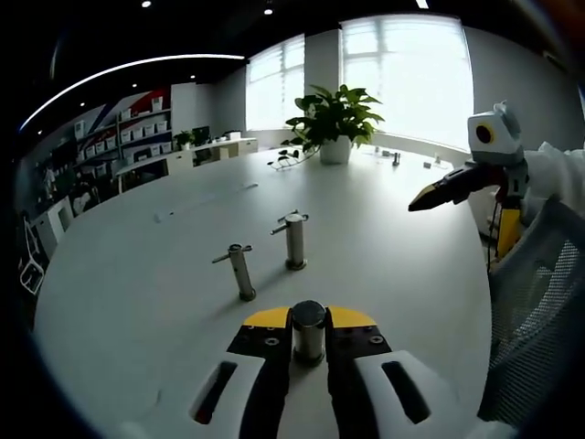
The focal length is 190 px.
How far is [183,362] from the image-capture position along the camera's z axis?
0.111 m

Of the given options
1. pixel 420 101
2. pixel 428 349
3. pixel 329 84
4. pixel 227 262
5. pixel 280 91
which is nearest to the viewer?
pixel 428 349

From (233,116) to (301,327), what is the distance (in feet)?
17.308

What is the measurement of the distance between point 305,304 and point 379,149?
1.492 m

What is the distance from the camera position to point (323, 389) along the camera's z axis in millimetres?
105

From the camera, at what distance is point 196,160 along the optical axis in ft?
12.086

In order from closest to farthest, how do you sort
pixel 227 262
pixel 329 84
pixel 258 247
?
pixel 227 262 → pixel 258 247 → pixel 329 84

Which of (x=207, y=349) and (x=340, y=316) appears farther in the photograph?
(x=207, y=349)

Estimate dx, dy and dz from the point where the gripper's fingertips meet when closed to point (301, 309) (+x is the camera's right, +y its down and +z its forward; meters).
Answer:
(-0.006, -0.006, -0.006)

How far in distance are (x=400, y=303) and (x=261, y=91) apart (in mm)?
4377

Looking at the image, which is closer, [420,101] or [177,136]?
[420,101]

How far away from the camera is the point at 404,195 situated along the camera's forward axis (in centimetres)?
47.8

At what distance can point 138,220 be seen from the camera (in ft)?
1.136

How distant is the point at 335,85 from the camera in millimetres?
2228

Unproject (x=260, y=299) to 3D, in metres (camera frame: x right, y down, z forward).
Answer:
(-0.046, 0.079, 0.188)

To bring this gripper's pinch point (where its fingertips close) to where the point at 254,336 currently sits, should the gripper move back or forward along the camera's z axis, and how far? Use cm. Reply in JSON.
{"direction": "back", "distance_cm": 4.0}

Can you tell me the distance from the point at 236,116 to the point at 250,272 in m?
5.028

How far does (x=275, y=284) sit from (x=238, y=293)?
0.043m

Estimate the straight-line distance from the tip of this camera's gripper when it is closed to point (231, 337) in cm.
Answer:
8.7

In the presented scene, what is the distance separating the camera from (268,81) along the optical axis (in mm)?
3121

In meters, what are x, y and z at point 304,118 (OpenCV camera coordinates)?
(-0.001, -0.427, 0.704)

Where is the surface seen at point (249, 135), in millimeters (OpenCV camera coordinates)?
(-1262, -2014, 3991)

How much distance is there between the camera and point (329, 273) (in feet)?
0.735

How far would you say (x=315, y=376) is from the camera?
11.6 centimetres

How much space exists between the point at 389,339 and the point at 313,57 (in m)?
3.420

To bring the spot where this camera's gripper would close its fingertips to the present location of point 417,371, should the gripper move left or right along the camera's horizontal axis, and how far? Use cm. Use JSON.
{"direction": "right", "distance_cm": 3.6}

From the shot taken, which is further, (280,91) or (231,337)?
(280,91)
